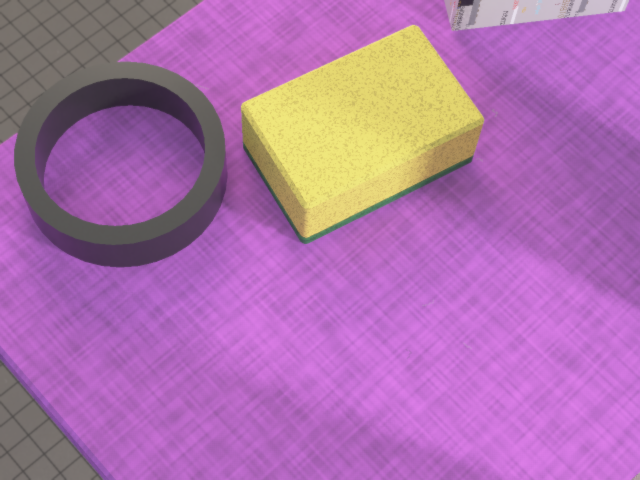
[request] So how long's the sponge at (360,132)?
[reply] Approximately 9.9 centimetres
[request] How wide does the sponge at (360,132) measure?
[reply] Approximately 7.0 centimetres
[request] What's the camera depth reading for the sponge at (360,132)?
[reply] Approximately 52.8 centimetres
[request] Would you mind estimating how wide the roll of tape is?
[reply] Approximately 9.3 centimetres
